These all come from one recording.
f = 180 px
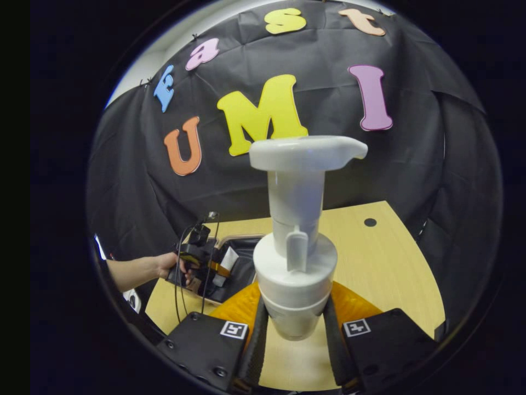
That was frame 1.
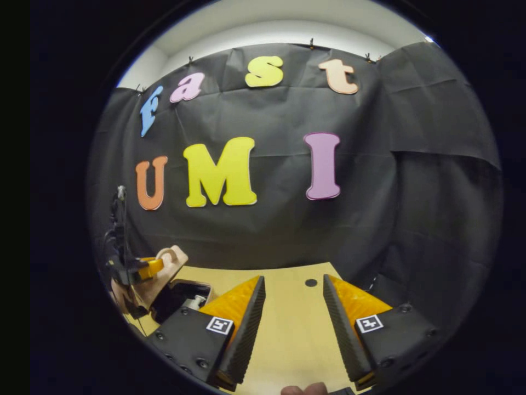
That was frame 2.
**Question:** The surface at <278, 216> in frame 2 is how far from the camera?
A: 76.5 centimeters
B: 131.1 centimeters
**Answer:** A

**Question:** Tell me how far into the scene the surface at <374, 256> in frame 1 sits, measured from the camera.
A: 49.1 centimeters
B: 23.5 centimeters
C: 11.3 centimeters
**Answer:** A

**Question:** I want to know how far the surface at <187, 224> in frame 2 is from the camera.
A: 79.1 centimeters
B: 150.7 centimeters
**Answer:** A

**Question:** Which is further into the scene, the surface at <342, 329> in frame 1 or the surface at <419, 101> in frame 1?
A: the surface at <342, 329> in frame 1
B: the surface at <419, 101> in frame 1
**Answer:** B

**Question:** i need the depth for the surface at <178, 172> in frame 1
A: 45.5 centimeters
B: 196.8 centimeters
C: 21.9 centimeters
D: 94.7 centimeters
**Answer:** D

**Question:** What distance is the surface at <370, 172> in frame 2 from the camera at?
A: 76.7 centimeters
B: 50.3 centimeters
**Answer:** A

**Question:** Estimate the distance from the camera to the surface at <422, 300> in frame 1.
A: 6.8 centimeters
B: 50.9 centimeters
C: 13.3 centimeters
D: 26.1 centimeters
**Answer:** D

